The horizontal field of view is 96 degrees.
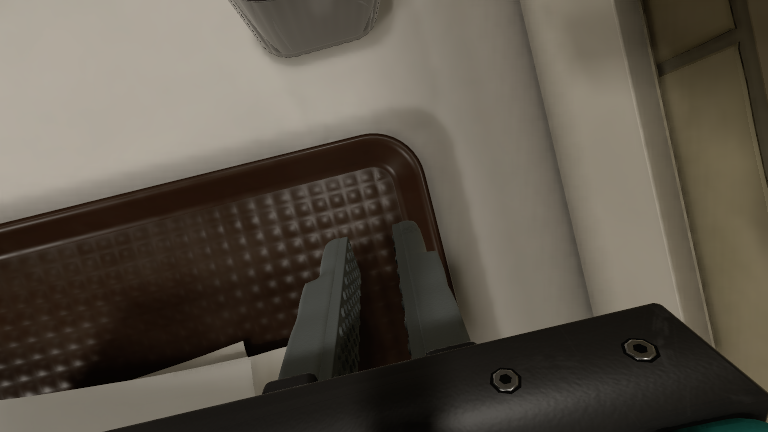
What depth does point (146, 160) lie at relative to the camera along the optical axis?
0.284 meters

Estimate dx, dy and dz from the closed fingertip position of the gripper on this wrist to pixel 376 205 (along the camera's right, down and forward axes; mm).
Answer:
(-3, -23, 144)

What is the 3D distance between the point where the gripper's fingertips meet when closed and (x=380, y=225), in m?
0.145

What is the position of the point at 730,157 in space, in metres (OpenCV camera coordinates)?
(0.185, -0.031, 0.187)

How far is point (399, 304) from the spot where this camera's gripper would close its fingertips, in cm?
16.1

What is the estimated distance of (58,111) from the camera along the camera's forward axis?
0.910 feet

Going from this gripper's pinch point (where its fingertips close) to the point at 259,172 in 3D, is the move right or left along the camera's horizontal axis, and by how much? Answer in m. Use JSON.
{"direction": "left", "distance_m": 0.094}

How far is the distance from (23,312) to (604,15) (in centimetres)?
47.3

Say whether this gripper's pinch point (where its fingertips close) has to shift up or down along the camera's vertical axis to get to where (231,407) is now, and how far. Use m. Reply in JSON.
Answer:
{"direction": "down", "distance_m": 0.020}

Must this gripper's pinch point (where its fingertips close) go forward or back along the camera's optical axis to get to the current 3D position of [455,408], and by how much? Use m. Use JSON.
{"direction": "back", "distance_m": 0.099}

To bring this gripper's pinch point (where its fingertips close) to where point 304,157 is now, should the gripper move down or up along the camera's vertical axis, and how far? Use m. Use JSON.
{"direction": "up", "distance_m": 0.060}

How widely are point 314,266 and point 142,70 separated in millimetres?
209

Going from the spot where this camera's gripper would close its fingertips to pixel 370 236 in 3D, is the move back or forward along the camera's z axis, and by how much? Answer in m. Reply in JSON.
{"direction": "forward", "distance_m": 0.145}

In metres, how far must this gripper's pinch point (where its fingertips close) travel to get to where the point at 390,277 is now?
0.152

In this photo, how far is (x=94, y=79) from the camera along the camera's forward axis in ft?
0.914

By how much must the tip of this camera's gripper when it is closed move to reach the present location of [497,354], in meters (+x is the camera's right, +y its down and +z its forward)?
(0.023, 0.009, -0.093)

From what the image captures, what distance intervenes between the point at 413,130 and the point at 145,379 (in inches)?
10.57

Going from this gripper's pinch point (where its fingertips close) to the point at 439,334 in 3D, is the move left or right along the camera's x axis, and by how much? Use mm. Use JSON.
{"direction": "right", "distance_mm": 17}

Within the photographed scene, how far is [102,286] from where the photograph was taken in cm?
28.2

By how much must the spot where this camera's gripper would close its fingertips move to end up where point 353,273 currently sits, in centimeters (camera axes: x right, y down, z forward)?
(-0.8, 0.8, -1.6)
